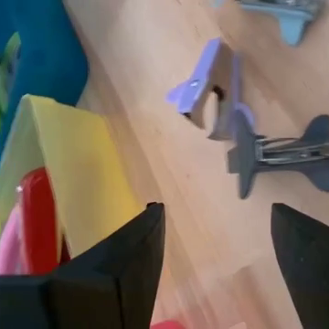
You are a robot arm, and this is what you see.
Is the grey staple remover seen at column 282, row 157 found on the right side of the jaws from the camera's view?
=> Yes.
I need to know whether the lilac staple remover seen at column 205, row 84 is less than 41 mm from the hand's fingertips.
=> No.
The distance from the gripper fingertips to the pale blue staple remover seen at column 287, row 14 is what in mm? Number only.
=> 109
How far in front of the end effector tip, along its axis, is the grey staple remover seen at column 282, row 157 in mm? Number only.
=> 36
